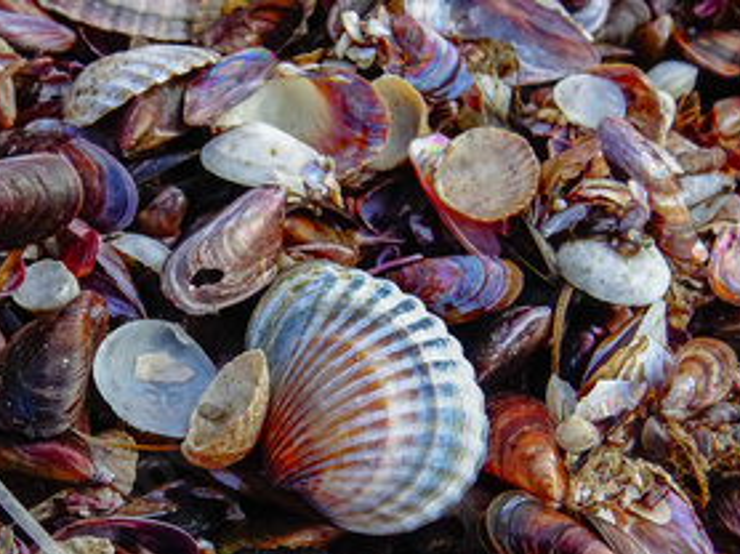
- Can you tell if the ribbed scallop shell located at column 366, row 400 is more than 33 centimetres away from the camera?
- No.
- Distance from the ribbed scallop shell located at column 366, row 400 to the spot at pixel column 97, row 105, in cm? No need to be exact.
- 5 centimetres.
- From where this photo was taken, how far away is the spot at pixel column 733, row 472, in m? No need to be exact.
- 0.18 metres.
